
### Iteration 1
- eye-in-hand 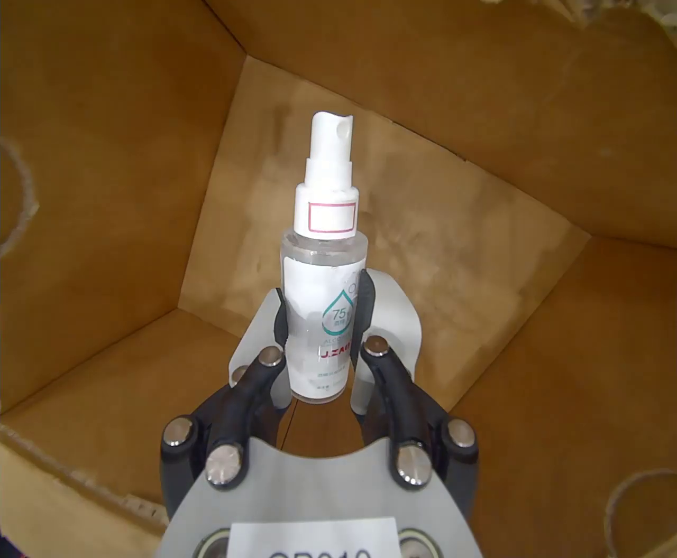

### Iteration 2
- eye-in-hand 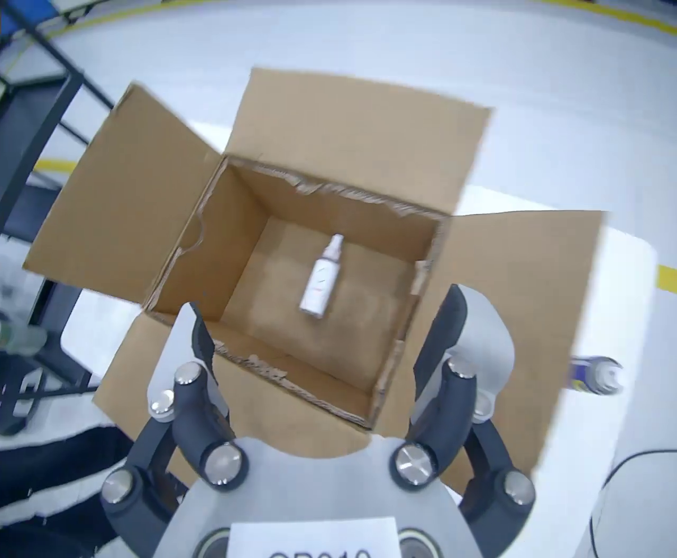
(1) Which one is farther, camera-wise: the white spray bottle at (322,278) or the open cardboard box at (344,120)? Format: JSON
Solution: {"value": "white spray bottle"}
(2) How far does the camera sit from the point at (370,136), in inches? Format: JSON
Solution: {"value_in": 11.4}
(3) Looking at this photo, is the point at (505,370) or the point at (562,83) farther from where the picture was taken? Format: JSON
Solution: {"value": "point at (562,83)"}
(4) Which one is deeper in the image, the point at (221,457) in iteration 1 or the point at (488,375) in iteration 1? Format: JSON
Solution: {"value": "point at (488,375) in iteration 1"}
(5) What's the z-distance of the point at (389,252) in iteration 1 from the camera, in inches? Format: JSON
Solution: {"value_in": 8.9}
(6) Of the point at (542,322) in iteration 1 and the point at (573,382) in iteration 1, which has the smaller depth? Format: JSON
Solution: {"value": "point at (573,382) in iteration 1"}
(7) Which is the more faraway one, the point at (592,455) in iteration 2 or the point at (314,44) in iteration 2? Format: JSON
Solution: {"value": "point at (314,44) in iteration 2"}
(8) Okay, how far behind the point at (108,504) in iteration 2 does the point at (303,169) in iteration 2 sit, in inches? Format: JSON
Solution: {"value_in": 9.5}
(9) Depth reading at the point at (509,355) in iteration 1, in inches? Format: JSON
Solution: {"value_in": 9.0}
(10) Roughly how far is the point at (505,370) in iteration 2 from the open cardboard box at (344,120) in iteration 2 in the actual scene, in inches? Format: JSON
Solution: {"value_in": 12.4}
